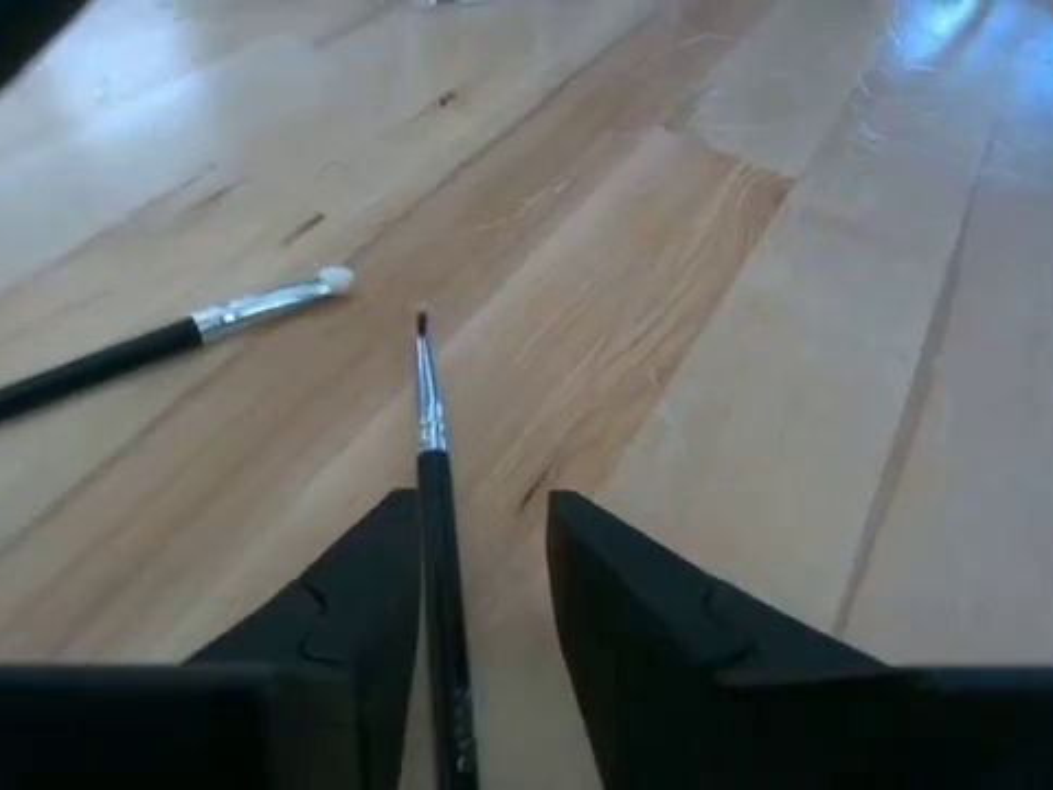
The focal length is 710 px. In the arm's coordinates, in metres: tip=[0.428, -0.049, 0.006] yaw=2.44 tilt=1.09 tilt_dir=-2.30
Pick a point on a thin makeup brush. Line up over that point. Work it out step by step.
Thin makeup brush: at (435, 470)
Spot straight below the gripper: (478, 583)
Error right in the image: about -0.007 m
Error up in the image: about 0.022 m
Image right, in the arm's axes = (cos(yaw), sin(yaw)) = (cos(2.44), sin(2.44)) = (-0.764, 0.645)
Image up, in the arm's axes = (-sin(yaw), cos(yaw)) = (-0.645, -0.764)
Move = error right * image right + error up * image up = -0.007 * (-0.764, 0.645) + 0.022 * (-0.645, -0.764) = (-0.009, -0.021) m
Target = tip + move = (0.428, -0.049) + (-0.009, -0.021) = (0.419, -0.070) m
Distance to move = sqrt((-0.009)^2 + (-0.021)^2) = 0.023 m
Lined up to begin with (within 0.02 m)? 0.023 >= 0.02, so no
